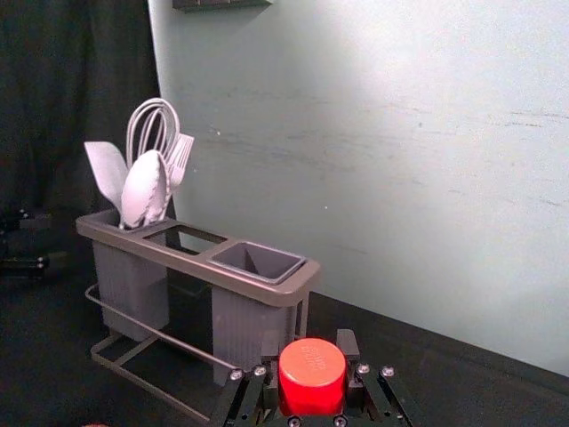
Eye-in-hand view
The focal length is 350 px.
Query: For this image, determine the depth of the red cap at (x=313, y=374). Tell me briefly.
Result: Depth: 13.2 cm.
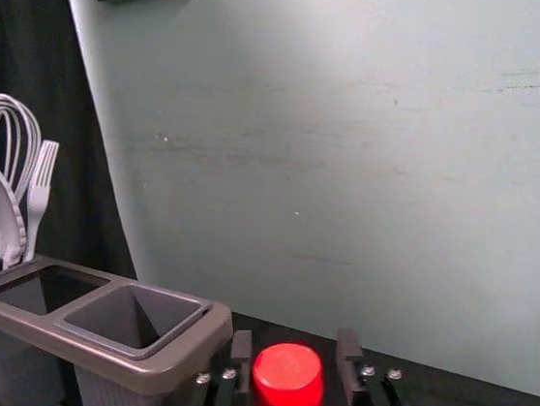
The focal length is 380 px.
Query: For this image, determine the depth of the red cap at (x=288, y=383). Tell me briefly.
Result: Depth: 13.7 cm.
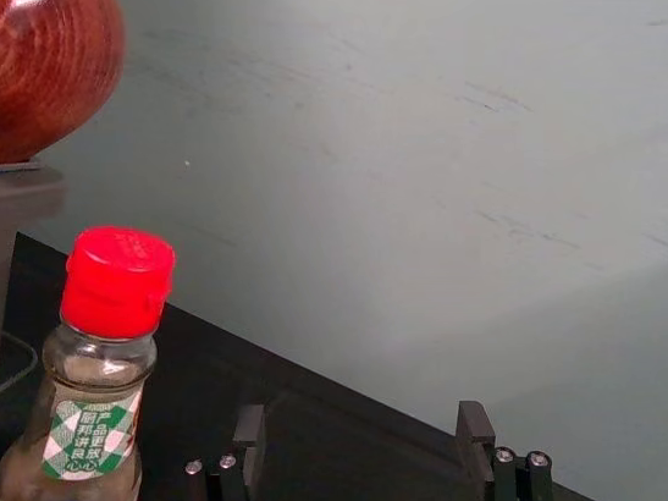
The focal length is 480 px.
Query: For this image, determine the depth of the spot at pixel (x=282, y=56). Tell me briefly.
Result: Depth: 64.3 cm.
